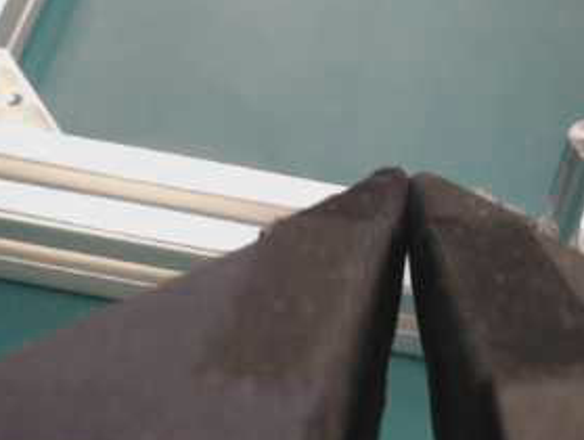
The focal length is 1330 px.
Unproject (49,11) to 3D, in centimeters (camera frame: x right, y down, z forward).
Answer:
(-7.8, -6.7, 43.1)

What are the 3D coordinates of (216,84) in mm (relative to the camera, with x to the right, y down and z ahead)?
(-24, -42, 417)

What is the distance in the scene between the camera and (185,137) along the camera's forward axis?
40.4 centimetres

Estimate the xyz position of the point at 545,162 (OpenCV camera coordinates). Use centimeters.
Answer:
(7.8, -1.8, 40.7)

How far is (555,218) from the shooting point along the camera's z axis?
13.30 inches

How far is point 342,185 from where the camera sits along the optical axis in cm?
37.4

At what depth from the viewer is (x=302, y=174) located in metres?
0.398

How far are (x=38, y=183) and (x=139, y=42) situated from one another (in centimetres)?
8.1

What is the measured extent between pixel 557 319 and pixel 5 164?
28.6 cm

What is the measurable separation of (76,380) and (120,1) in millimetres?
364

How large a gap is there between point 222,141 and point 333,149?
0.034 meters

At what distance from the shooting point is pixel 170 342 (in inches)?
3.54

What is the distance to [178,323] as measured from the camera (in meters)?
0.094

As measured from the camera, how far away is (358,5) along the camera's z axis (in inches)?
17.44

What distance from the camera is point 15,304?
0.365 meters

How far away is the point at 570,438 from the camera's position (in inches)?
2.98
